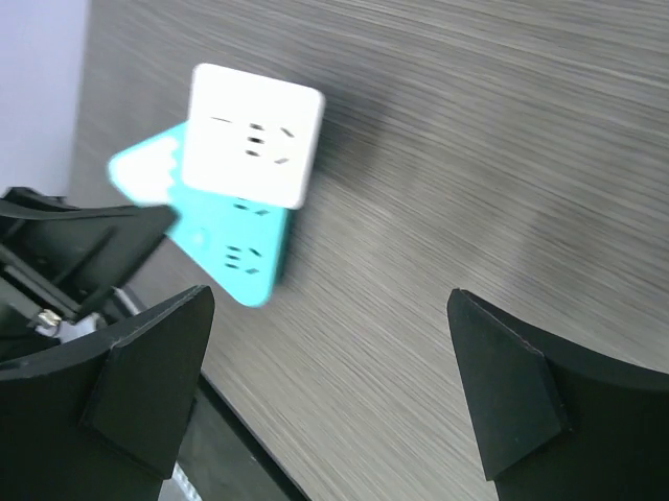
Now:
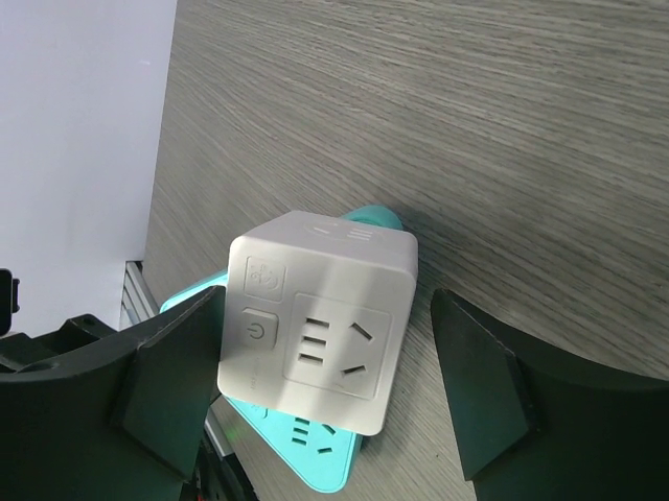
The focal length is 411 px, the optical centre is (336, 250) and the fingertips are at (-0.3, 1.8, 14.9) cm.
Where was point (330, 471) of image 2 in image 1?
[256, 287]
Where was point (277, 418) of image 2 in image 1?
[216, 249]
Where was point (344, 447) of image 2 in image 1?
[269, 266]
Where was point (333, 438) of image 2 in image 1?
[260, 261]
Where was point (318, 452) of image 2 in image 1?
[246, 273]
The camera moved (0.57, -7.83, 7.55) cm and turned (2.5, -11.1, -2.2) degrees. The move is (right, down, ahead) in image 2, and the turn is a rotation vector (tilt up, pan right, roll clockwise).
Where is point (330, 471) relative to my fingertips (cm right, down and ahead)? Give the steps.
Same point in image 1: (256, 287)
Lens distortion: small
Without the rotation = (256, 287) rotated by (-2.5, 11.1, 2.2) degrees = (335, 303)
Disparity in y = 303 − 471 = -168 px
Pixels from centre = 303 − 250 = 53 px
Depth = (focal length × move down − pixels from centre × move ahead) ÷ disparity = (411 × (-7.83) − 53 × 7.55) ÷ (-168) = (-3218.13 − 400.15) ÷ (-168) = -3618.28 ÷ (-168) = 21.5 cm
Right of the camera = (x − centre x) × depth ÷ focal length = (330 − 336) × 21.5 ÷ 411 = -0.3 cm
Down from the camera = (y − centre y) × depth ÷ focal length = (471 − 250) × 21.5 ÷ 411 = 11.6 cm
Offset = (right, down, depth) − fingertips = (-0.3, 11.6, 21.5) − (-0.3, 1.8, 14.9) = (0.0, 9.8, 6.6) cm
Between the fingers? no
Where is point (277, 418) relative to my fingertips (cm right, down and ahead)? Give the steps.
Same point in image 1: (216, 249)
Lens distortion: small
Without the rotation = (216, 249) rotated by (-2.5, 11.1, 2.2) degrees = (298, 264)
Disparity in y = 264 − 418 = -154 px
Pixels from centre = 264 − 250 = 14 px
Depth = (focal length × move down − pixels from centre × move ahead) ÷ disparity = (411 × (-7.83) − 14 × 7.55) ÷ (-154) = (-3218.13 − 105.7) ÷ (-154) = -3323.83 ÷ (-154) = 21.6 cm
Right of the camera = (x − centre x) × depth ÷ focal length = (277 − 336) × 21.6 ÷ 411 = -3.1 cm
Down from the camera = (y − centre y) × depth ÷ focal length = (418 − 250) × 21.6 ÷ 411 = 8.8 cm
Offset = (right, down, depth) − fingertips = (-3.1, 8.8, 21.6) − (-0.3, 1.8, 14.9) = (-2.8, 7.0, 6.7) cm
Between the fingers? no
